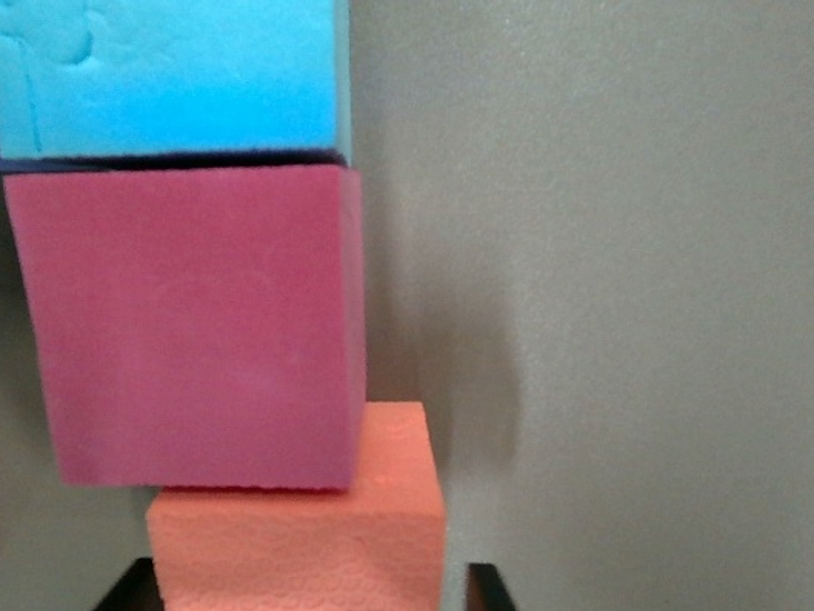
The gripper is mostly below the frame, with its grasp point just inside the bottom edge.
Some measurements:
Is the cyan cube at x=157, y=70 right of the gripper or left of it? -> left
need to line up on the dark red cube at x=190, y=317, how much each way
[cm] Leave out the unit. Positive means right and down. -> (-1.8, -7.7)
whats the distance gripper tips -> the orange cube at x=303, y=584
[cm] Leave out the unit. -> 4.9
